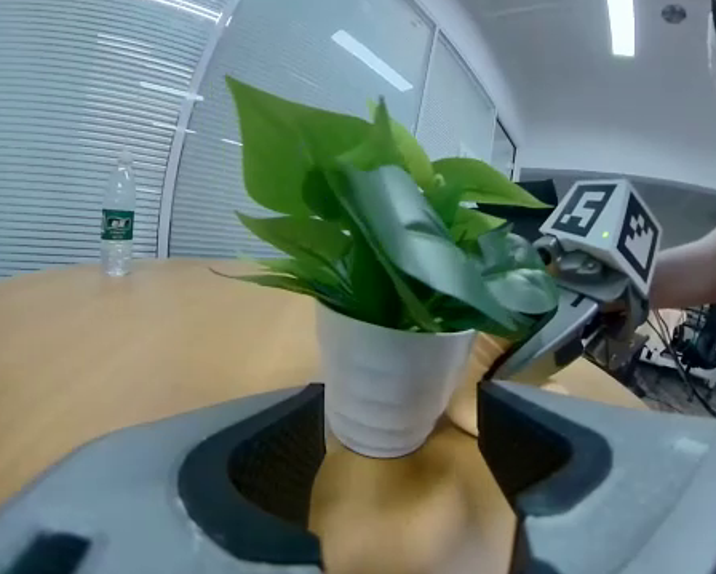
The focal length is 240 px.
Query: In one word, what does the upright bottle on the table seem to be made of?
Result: Plastic
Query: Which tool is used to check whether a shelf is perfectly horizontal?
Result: A spirit level
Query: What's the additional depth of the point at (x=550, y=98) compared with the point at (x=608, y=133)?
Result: about 425 millimeters
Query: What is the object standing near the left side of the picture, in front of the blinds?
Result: It is a clear bottle with a green label.
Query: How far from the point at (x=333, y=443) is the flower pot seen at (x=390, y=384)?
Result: about 78 millimeters
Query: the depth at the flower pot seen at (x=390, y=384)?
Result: about 114 millimeters
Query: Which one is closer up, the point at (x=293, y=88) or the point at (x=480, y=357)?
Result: the point at (x=480, y=357)
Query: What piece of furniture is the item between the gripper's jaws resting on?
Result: A wooden-looking table
